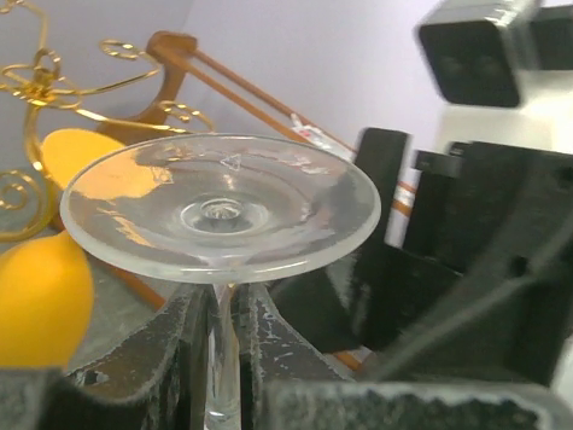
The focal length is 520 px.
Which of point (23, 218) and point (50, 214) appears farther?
point (23, 218)

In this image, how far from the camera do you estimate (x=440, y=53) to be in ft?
0.685

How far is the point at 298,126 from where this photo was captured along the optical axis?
68.1 cm

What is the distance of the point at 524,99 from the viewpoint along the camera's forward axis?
0.655 feet

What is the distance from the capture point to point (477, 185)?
0.669ft

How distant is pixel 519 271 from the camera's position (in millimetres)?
167

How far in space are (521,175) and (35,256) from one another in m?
0.257

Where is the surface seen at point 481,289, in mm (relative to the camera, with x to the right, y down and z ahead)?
(59, 23, 164)

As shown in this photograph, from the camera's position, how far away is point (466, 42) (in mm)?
198

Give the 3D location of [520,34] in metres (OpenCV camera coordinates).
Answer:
(0.082, -0.064, 0.190)

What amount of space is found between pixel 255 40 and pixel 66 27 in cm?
30.3

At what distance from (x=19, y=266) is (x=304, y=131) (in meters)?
0.439

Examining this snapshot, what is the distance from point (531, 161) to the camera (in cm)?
18.4

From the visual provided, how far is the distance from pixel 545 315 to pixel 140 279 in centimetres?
60.8

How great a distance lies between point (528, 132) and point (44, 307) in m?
0.263

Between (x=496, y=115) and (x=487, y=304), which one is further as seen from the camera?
(x=496, y=115)

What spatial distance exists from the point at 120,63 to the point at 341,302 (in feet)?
2.543

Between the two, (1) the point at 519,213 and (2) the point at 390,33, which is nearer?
(1) the point at 519,213

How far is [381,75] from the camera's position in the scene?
802mm

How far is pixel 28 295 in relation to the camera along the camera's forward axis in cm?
28.9

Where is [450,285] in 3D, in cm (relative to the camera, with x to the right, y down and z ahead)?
(6.3, 2.7, 20.5)

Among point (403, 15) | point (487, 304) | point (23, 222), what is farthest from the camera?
point (403, 15)

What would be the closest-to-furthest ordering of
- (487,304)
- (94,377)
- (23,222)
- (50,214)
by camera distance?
(94,377), (487,304), (50,214), (23,222)
